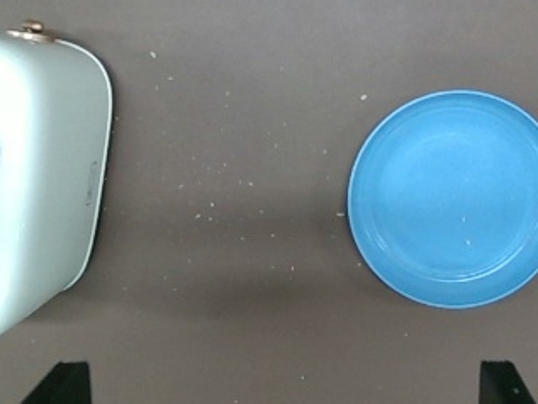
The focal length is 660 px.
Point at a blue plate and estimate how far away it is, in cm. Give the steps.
Location: (457, 190)
Edges: (457, 90), (457, 308)
Size in pixels = 308 - 90 = 218 px
True size ≈ 20.0 cm
Depth = focal length × true size / size in pixels = 660 × 20.0 / 218 = 60.6 cm
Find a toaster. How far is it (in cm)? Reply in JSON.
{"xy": [24, 92], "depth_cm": 44.4}
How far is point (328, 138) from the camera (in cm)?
60.8
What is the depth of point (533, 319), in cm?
62.3
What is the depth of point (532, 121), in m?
0.586
